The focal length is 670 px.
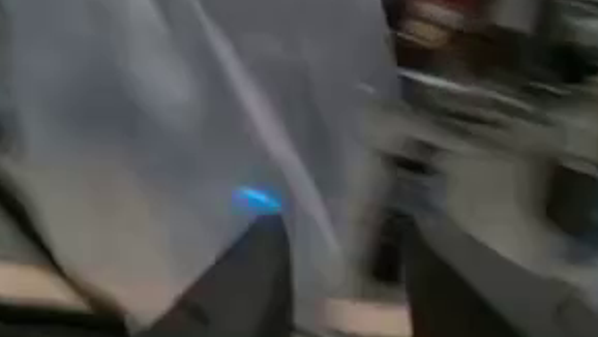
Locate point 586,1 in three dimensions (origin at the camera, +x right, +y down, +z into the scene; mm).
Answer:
(2034, -1190, 4764)

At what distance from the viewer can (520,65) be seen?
16.782ft

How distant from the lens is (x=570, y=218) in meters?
3.786

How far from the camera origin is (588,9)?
15.638ft

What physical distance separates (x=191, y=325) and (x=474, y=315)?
0.106 feet

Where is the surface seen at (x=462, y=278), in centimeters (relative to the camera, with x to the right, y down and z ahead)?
(2.0, 1.3, 8.2)

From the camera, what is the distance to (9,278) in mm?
754

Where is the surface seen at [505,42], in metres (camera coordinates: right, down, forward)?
(1.565, -0.961, 5.110)

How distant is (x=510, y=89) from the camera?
17.046 ft

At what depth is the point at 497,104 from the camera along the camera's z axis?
5254mm

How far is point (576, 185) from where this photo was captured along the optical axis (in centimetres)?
375.5

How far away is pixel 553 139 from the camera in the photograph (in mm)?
5123

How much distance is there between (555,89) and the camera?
16.544ft
